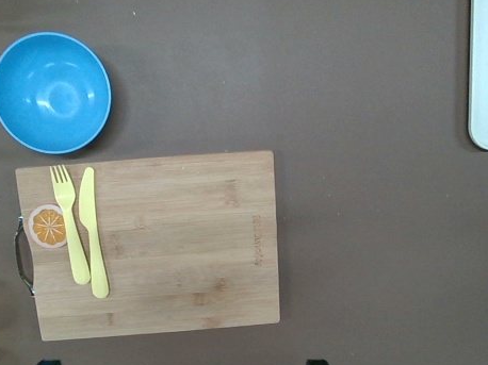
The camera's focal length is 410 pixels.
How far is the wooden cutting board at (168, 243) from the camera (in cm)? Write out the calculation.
Physical size ~ 32.0 cm
Edge pixels: (32, 254), (276, 236)
Apparent size = sqrt((276 - 32)**2 + (254 - 236)**2) = 245 px
Depth = focal length * physical size / apparent size = 410 * 32.0 / 245 = 53.6 cm
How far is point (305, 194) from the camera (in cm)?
55.5
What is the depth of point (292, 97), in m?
0.53
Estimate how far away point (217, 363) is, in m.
0.59
